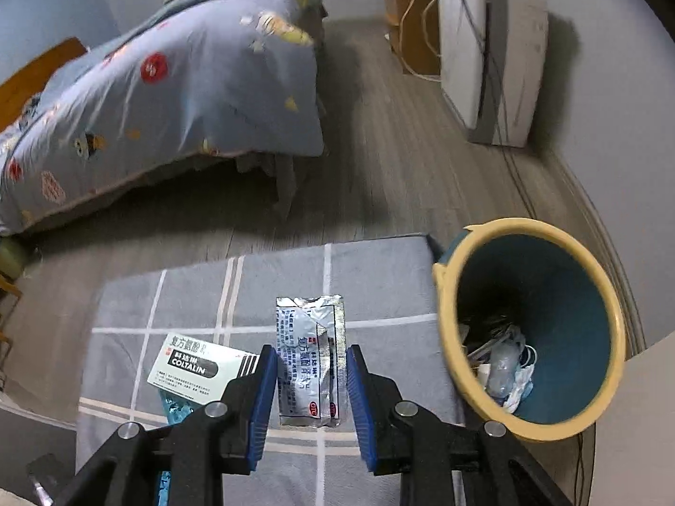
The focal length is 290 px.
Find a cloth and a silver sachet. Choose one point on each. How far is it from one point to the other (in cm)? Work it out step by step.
Cloth: pixel (391, 278), depth ≈ 32.3 cm
Silver sachet: pixel (311, 359), depth ≈ 12.2 cm
Difference in the image plane ≈ 9.9 cm
Depth difference = 32.3 - 12.2 = 20.1 cm
Total distance = √(difference in the image plane² + depth difference²) = √(9.9² + 20.1²) = 22.4 cm
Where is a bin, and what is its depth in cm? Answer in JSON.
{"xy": [532, 240], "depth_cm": 29.3}
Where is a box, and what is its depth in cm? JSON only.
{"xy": [199, 366], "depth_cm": 29.5}
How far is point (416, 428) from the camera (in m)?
0.067
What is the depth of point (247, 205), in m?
0.781
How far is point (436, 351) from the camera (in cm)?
27.0
